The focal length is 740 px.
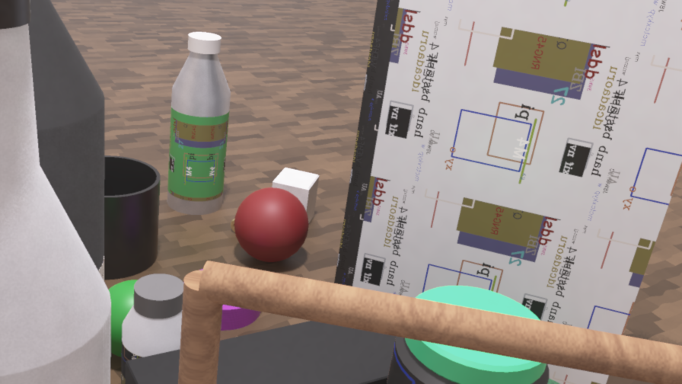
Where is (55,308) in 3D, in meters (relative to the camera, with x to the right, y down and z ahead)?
(-0.089, 0.036, 0.231)

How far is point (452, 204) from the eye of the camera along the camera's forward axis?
50.9 cm

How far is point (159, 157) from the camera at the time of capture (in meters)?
0.852

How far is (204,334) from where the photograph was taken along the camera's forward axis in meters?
0.250

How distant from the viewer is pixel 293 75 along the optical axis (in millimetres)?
1239

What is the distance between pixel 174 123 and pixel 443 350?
42.6 centimetres

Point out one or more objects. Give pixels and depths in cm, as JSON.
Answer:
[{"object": "bottle", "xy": [199, 129], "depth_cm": 69.7}, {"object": "ball", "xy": [271, 224], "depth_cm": 63.1}]

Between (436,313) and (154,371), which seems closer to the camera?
(436,313)

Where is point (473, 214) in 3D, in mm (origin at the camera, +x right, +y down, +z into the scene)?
(91, 15, 507)

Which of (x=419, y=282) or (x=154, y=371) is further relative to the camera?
(x=419, y=282)

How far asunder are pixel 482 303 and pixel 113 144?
58.9 cm

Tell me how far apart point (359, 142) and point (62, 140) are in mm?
307

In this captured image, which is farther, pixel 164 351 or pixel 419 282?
pixel 419 282

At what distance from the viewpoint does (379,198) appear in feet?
1.711

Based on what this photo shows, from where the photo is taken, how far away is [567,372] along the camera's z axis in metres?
0.533

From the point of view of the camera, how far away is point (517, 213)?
1.636 ft

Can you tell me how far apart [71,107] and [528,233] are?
1.056 ft

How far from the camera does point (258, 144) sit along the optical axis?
0.932 m
